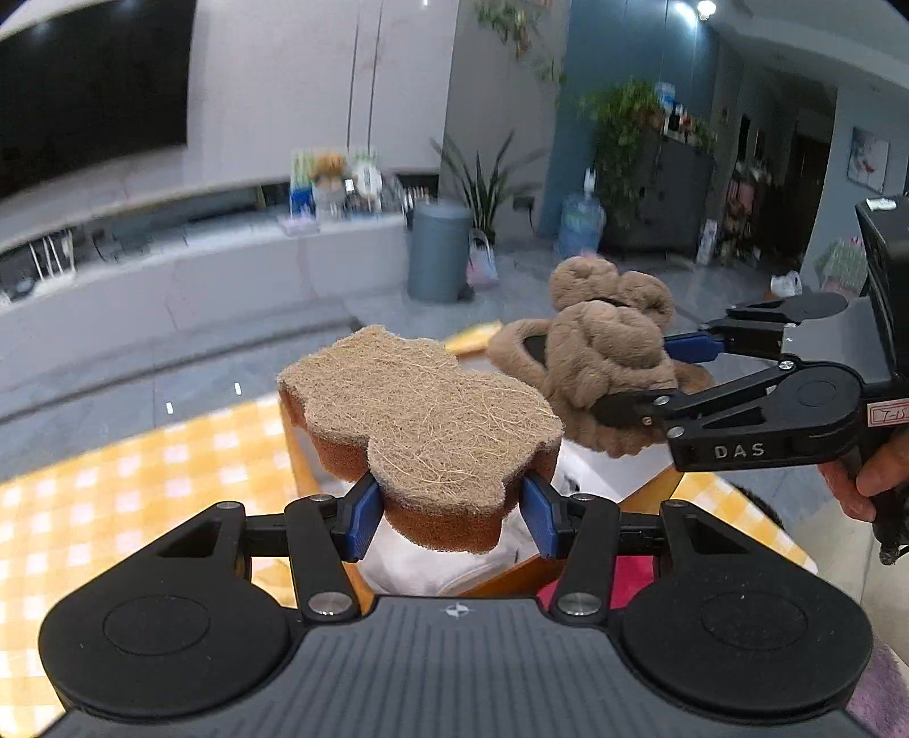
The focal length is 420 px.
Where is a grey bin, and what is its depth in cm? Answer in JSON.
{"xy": [440, 239], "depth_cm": 158.0}
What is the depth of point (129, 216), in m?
1.210
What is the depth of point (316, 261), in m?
1.553
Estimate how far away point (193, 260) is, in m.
1.262
